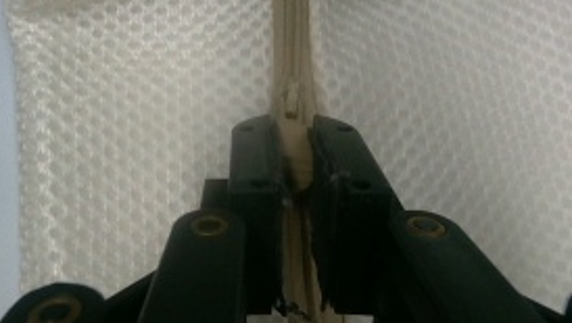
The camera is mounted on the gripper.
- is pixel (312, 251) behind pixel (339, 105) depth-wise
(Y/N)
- N
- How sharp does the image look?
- The image is rather soft and slightly blurry.
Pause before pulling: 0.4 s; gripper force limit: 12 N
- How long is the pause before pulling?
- 0.4 s
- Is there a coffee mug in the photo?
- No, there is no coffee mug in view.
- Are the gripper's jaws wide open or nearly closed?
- The gripper's jaws are nearly closed, with just a narrow gap between them.
